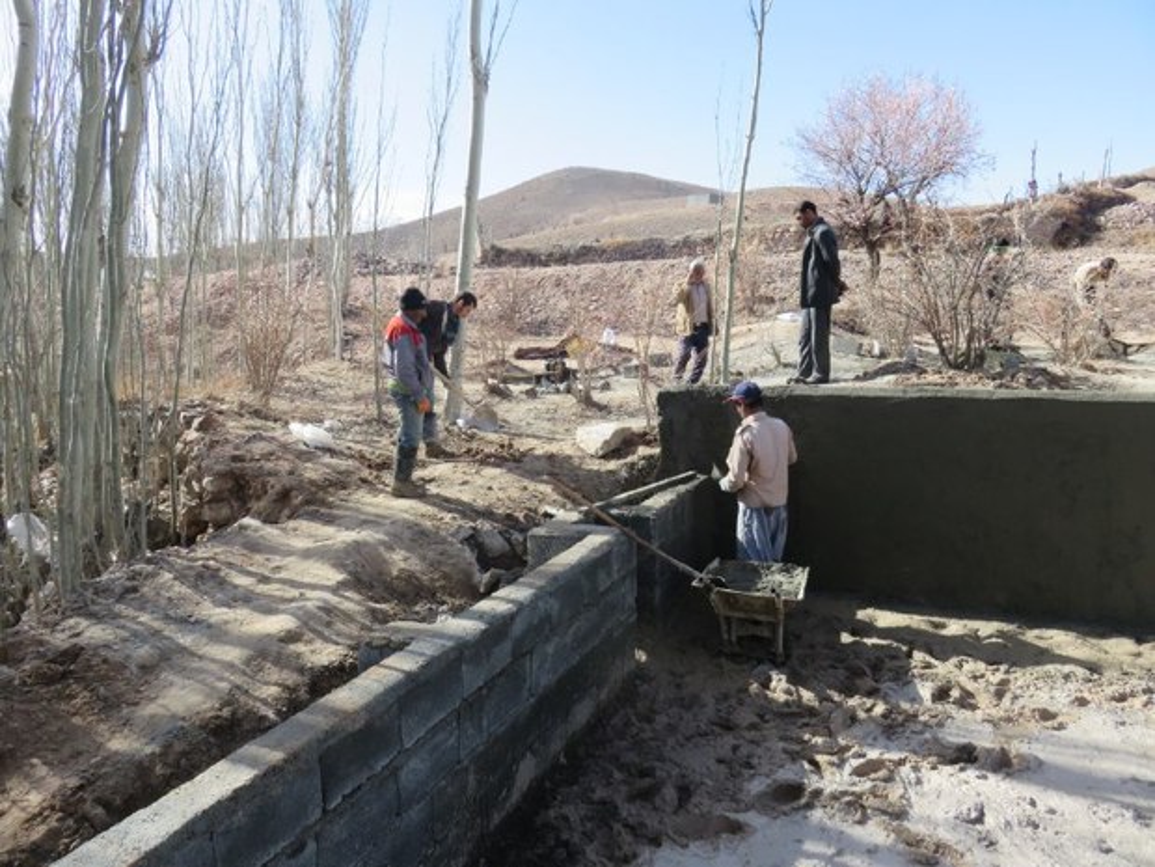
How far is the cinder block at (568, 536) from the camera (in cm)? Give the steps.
Edges: (526, 567), (612, 529)
Real span ≈ 42.1 cm
Span in the image = √((612 - 526)² + (567 - 529)²) = 94 px
Focal length ≈ 920 px
Depth = focal length · real span / span in the image = 920 · 42.1 / 94 = 412.0 cm
